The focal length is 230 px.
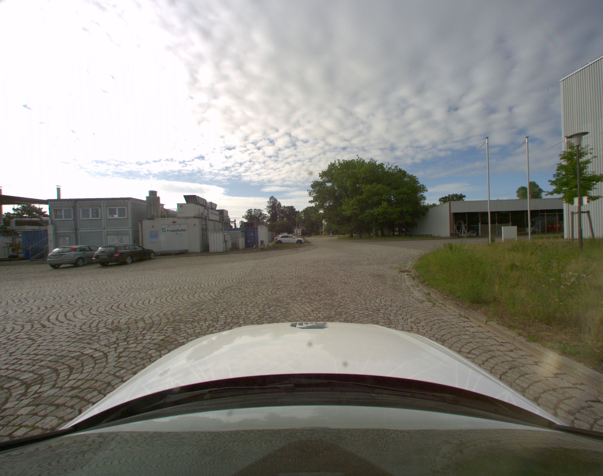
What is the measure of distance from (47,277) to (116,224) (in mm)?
12084

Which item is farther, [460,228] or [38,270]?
[460,228]

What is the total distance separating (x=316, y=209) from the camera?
53084 mm

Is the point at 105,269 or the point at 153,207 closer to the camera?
the point at 105,269

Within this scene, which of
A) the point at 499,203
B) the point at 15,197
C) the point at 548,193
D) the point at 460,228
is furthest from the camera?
the point at 460,228

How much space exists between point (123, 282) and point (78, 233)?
20.8 m

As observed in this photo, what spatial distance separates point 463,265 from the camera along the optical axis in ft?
21.5

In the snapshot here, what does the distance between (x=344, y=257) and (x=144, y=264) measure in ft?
45.1

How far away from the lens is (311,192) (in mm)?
52403

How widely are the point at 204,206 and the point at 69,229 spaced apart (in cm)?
1228

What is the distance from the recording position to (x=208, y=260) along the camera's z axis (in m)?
17.2

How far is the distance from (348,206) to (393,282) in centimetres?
3169

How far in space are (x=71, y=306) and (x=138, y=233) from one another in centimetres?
2064

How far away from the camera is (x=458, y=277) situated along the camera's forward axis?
18.3 feet

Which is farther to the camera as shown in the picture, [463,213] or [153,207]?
[463,213]

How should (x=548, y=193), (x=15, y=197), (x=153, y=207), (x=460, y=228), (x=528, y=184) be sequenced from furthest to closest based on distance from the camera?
1. (x=460, y=228)
2. (x=15, y=197)
3. (x=153, y=207)
4. (x=528, y=184)
5. (x=548, y=193)

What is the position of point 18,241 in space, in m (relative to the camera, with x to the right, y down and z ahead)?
(-33.08, 0.53, 25.96)

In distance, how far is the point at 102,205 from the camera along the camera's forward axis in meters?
22.1

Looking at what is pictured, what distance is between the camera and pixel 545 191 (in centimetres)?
1302

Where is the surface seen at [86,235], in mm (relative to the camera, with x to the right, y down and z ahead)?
(-21387, -112, 22048)

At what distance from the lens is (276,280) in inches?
310

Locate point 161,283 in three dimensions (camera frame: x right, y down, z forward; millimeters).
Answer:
(-4859, 1555, 7610)

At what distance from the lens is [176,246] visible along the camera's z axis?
2270cm
